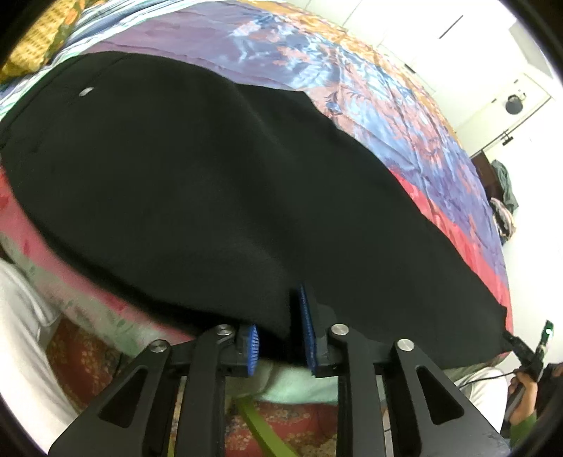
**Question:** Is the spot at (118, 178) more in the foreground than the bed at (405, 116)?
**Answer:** Yes.

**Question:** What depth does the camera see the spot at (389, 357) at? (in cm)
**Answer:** 6.5 cm.

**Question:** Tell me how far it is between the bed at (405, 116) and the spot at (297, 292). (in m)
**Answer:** 0.536 m.

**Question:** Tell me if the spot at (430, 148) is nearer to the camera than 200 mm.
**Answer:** No.

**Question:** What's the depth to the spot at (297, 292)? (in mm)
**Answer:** 123 mm.

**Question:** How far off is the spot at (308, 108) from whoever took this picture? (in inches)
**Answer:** 8.0 in.

